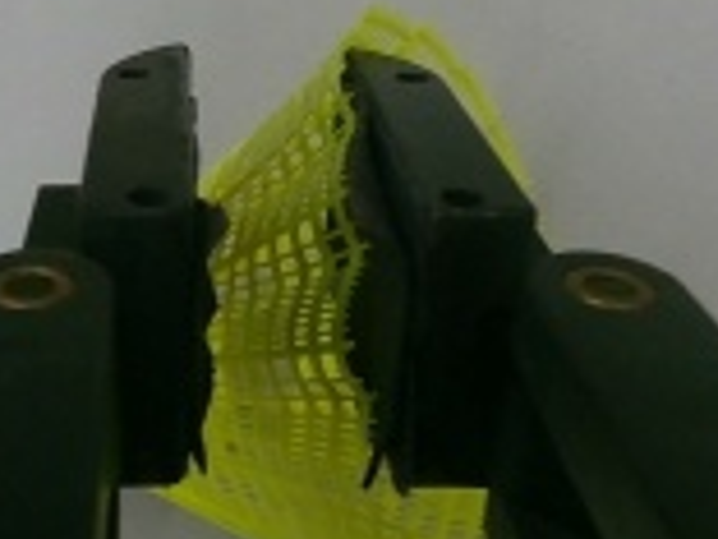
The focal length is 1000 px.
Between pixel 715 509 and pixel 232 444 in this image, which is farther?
pixel 232 444

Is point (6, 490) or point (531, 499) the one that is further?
point (531, 499)

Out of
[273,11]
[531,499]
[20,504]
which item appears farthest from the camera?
[273,11]

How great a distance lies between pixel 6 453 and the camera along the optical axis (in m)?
0.059

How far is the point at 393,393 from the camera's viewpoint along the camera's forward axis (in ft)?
0.301

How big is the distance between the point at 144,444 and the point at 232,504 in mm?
38

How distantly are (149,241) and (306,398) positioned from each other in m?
0.030

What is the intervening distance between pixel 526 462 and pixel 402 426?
12mm

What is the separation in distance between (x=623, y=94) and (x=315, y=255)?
0.208 feet

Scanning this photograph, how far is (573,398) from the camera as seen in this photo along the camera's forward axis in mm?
72

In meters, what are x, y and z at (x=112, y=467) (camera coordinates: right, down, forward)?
(-0.017, 0.013, 0.067)

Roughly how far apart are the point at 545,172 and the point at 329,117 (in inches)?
1.77

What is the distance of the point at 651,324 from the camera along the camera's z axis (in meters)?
0.078

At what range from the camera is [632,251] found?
139 mm

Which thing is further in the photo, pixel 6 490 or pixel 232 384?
pixel 232 384

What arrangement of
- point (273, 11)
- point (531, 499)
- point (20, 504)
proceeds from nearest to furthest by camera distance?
point (20, 504) < point (531, 499) < point (273, 11)

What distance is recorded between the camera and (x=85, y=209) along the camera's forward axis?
0.081 meters

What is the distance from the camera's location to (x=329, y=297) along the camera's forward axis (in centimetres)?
10.0

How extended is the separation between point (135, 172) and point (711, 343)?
47 millimetres

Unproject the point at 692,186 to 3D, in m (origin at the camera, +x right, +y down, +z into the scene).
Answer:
(0.043, -0.011, 0.140)

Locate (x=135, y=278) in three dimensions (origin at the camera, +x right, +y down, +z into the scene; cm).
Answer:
(-1.9, 0.1, 8.1)

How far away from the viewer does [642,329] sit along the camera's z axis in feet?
0.252

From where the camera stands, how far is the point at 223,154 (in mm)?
151
